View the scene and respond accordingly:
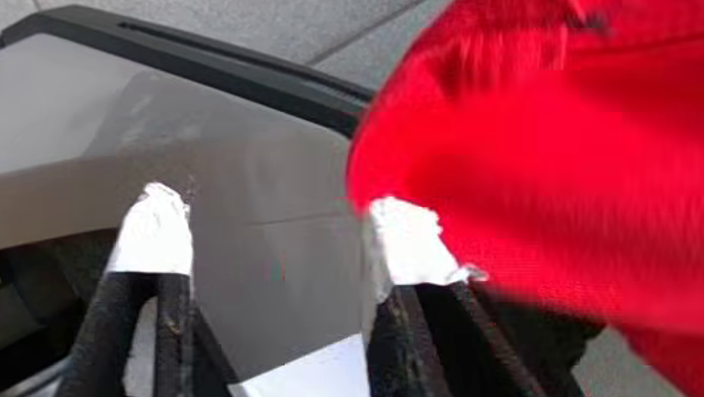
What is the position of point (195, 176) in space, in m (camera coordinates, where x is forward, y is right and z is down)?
(0.304, -0.057, -0.008)

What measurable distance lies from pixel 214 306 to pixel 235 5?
29.8 centimetres

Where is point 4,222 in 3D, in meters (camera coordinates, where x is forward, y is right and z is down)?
(0.338, -0.145, 0.009)

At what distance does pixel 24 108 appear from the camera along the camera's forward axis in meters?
0.335

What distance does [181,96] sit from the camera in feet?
0.997

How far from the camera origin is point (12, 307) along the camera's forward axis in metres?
0.399

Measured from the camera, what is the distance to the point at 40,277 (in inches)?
15.21

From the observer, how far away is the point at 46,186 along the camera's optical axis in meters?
0.329

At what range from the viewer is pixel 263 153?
0.964 feet

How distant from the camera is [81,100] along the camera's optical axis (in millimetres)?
324

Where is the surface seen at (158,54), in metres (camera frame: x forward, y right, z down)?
(0.313, -0.073, -0.053)

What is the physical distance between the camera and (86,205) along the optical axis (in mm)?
324

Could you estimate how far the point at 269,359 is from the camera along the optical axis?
1.015 feet
